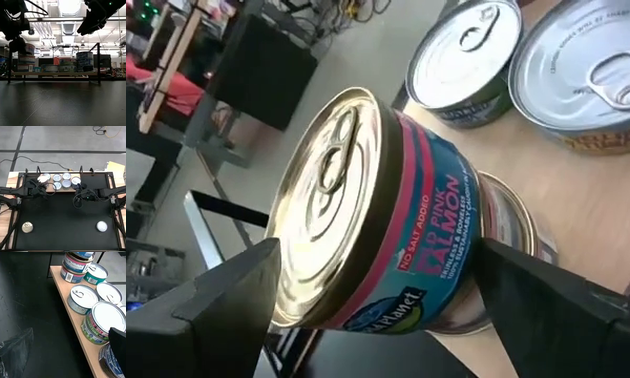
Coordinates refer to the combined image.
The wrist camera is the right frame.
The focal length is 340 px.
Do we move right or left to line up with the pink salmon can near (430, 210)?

Right, no doubt.

